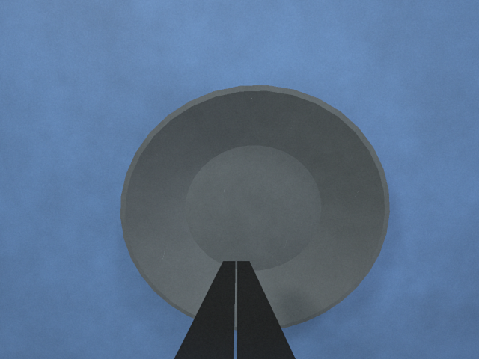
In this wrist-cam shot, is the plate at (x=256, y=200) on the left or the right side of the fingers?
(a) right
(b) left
a
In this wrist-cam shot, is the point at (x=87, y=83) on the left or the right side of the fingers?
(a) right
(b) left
b
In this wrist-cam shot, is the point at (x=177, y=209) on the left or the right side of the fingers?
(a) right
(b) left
b
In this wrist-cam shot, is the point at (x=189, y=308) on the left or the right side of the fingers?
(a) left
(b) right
a
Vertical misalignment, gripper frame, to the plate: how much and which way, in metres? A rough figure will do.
up: 0.02 metres
